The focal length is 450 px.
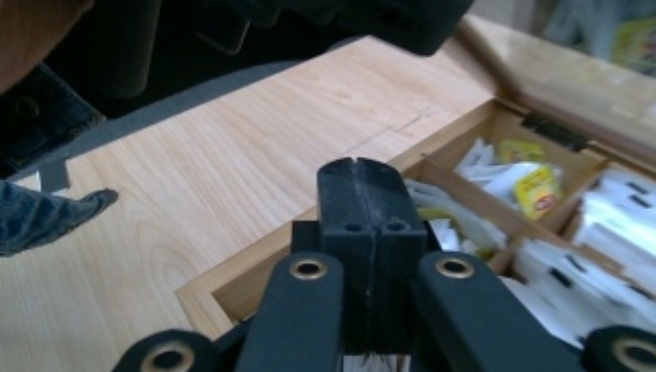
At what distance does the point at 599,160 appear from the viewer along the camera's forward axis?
24.5 centimetres

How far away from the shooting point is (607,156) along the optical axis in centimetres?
24.5

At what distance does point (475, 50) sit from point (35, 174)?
0.354 metres

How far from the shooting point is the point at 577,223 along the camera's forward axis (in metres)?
0.226

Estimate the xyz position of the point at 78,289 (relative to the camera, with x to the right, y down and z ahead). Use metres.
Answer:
(-0.161, 0.067, 0.285)

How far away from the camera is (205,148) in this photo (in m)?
0.386

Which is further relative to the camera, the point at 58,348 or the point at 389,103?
the point at 389,103

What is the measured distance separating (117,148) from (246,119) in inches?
4.63

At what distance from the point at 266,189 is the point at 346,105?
13.0cm

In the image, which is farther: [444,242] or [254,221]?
[254,221]

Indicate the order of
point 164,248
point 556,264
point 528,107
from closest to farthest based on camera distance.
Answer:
point 556,264, point 528,107, point 164,248

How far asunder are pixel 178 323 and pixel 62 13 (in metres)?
0.184

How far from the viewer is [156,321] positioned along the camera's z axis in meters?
0.266

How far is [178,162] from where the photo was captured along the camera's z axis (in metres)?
0.374

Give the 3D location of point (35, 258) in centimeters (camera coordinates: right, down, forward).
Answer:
(-20.3, 5.0, 30.5)

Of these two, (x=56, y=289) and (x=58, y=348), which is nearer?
(x=58, y=348)

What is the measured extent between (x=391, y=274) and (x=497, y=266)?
0.140m

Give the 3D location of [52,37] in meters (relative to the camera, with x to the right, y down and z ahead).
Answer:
(-0.095, -0.051, 0.148)

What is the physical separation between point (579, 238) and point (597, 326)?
5.5 cm

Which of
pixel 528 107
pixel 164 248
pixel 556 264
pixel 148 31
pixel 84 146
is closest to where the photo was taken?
pixel 148 31

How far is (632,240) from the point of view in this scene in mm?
215

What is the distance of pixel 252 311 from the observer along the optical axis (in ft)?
0.717

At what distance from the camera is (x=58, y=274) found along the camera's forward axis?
11.58 inches
